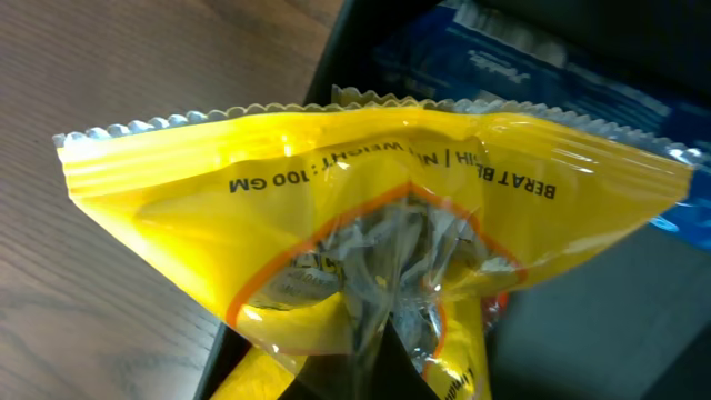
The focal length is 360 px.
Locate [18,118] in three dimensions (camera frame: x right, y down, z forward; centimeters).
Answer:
(-17.4, -4.2, 18.6)

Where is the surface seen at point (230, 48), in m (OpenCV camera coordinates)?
(-0.055, -0.068, 0.163)

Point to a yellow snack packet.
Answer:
(367, 222)

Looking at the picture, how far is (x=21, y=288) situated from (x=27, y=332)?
0.105ft

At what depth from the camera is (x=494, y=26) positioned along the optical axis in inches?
5.66

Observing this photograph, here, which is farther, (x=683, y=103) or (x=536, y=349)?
(x=536, y=349)

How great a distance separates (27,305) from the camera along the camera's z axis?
0.219 m

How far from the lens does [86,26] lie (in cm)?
16.9

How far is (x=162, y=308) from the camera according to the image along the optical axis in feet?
0.679

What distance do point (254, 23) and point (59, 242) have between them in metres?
0.167

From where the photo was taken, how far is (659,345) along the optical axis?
17.4 cm

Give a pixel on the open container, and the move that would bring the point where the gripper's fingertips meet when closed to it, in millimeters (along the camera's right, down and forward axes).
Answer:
(622,322), offset (132, 26, 79)

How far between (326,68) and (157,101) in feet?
0.282

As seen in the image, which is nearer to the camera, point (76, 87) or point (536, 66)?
point (536, 66)

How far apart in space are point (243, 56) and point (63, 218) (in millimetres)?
140

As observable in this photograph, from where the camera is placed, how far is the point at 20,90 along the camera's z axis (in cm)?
18.2

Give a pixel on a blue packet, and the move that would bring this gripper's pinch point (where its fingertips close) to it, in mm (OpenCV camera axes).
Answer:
(522, 67), offset (70, -88, 51)

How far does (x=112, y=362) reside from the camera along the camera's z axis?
0.732ft

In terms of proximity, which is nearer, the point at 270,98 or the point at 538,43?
the point at 538,43

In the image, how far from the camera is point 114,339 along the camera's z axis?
0.218 m
